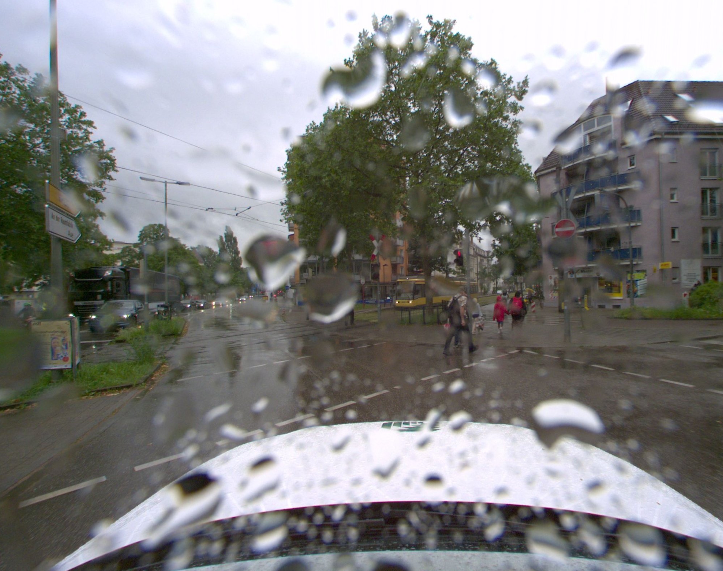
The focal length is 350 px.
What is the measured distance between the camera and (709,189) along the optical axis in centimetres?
2176

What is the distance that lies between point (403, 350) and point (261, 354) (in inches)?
1084

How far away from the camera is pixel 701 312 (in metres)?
14.9

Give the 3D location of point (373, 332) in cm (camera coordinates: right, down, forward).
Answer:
(60, 201, 1533)

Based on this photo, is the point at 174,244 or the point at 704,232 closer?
the point at 704,232

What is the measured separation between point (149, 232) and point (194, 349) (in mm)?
65344

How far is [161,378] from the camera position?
799 cm

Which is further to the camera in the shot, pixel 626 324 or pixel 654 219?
pixel 654 219

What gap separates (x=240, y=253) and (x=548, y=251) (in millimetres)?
29422

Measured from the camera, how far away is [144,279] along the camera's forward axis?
16561 mm

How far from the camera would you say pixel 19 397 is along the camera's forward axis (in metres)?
6.44

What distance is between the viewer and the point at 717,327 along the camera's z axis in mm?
11217

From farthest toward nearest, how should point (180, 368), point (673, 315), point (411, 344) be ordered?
point (673, 315), point (411, 344), point (180, 368)

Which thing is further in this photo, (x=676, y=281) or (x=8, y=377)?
(x=676, y=281)

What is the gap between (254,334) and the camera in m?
34.6

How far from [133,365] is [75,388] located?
1573 mm

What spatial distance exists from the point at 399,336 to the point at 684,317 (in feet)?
46.6

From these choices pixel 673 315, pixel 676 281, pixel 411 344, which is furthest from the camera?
pixel 676 281

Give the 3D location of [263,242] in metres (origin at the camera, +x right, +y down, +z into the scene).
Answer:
(-9.04, -3.98, 34.90)

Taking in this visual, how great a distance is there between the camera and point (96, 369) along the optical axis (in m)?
7.73

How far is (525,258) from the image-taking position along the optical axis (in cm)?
1038

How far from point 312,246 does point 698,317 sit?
31.0 meters

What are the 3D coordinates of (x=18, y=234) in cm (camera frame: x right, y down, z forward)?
(-2178, -324, 2568)
